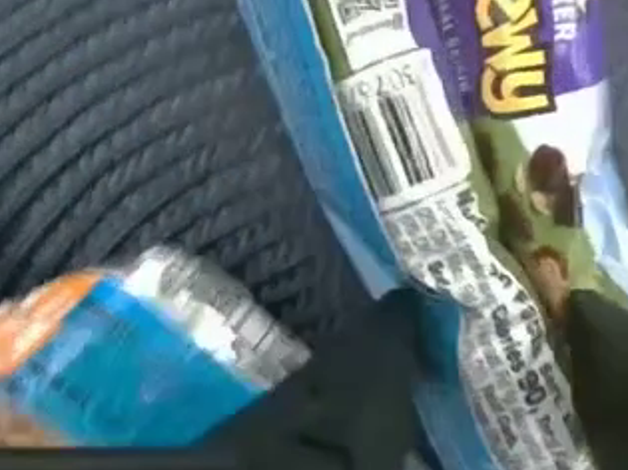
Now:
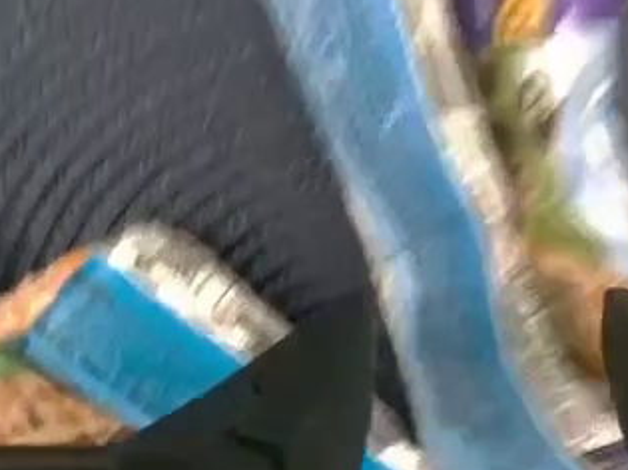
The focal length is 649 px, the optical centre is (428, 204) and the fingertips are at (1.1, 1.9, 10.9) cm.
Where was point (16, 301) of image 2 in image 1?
out of view
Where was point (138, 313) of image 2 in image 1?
[161, 351]
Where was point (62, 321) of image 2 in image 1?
[71, 359]
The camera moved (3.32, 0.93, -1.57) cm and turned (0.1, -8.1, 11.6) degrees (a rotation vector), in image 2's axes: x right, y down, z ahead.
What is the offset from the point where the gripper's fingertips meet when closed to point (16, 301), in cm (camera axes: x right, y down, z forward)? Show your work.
Match in image 1: out of view, so can't triangulate
Depth by eye ≈ 12.3 cm
Right of the camera = (x - centre x) · depth / focal length = (16 - 428) · 12.3 / 649 = -7.8 cm
Down from the camera = (y - centre y) · depth / focal length = (301 - 204) · 12.3 / 649 = 1.8 cm
Offset = (right, down, depth) - fingertips = (-7.8, 1.8, 12.3) - (1.1, 1.9, 10.9) = (-8.9, -0.1, 1.4) cm
Between the fingers? no
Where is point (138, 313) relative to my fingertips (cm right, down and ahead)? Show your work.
Match in image 1: (161, 351)
Lens distortion: small
Without the rotation = (161, 351) rotated by (-0.1, 8.1, -11.6) degrees = (295, 385)
Shift in x = 295 - 138 = 157 px
Pixels from centre = 295 - 428 = -133 px
Depth = (focal length · move right - pixels from centre · move ahead) / shift = (649 · 3.32 - (-133) · (-1.57)) / 157 = (2154.68 - 208.81) / 157 = 1945.87 / 157 = 12.4 cm
Right of the camera = (x - centre x) · depth / focal length = (138 - 428) · 12.4 / 649 = -5.5 cm
Down from the camera = (y - centre y) · depth / focal length = (313 - 204) · 12.4 / 649 = 2.1 cm
Offset = (right, down, depth) - fingertips = (-5.5, 2.1, 12.4) - (1.1, 1.9, 10.9) = (-6.6, 0.2, 1.5) cm
Between the fingers? no
